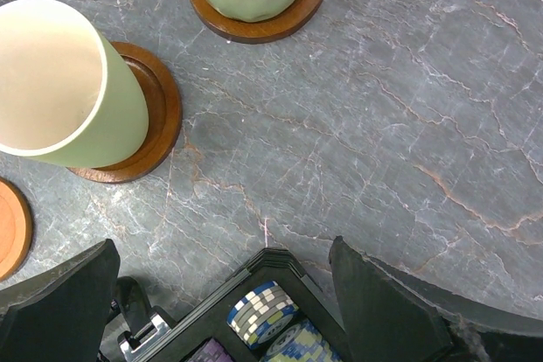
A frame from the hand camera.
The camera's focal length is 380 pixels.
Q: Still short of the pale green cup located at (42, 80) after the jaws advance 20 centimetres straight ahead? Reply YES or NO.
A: NO
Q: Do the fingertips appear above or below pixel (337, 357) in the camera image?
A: above
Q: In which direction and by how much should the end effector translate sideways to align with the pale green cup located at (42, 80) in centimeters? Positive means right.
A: -11.6
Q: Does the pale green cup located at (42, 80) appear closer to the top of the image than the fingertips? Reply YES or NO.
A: YES
